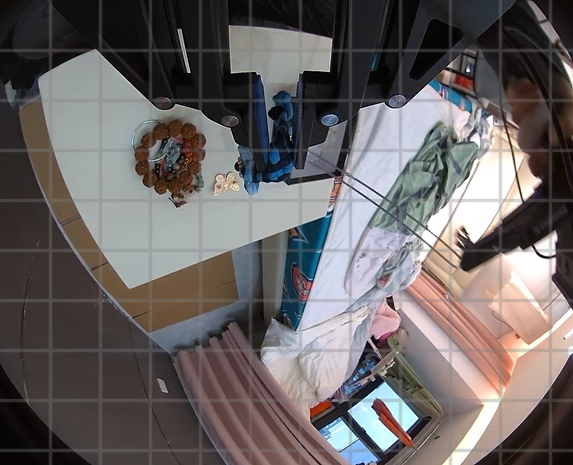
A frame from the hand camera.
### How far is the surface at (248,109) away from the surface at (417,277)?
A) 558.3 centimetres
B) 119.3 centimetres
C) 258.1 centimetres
C) 258.1 centimetres

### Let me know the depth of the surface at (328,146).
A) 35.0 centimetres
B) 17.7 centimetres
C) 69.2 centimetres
A) 35.0 centimetres

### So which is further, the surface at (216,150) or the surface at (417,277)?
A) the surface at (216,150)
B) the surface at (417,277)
B) the surface at (417,277)

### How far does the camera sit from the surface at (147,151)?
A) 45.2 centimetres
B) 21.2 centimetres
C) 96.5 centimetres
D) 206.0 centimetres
B) 21.2 centimetres

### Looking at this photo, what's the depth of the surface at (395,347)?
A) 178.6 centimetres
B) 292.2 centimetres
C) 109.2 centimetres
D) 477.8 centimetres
A) 178.6 centimetres

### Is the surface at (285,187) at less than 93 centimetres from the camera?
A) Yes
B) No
A) Yes

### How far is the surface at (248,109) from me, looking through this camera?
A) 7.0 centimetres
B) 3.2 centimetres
A) 7.0 centimetres

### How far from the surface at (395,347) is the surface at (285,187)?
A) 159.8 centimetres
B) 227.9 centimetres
B) 227.9 centimetres

